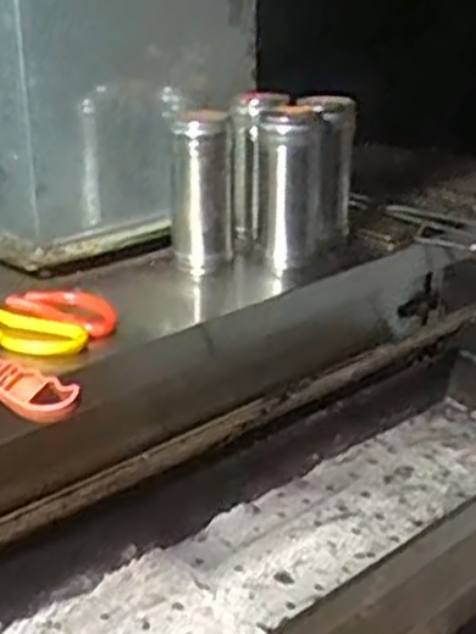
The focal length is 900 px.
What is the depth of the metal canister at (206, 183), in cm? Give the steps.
Endpoints: (199, 109), (203, 276)
Real size: about 16.5 cm
Size in the image = sqrt((203 - 199)^2 + (276 - 109)^2) = 167 px
Distance = focal length * real size / size in the image = 900 * 16.5 / 167 = 88.9 cm
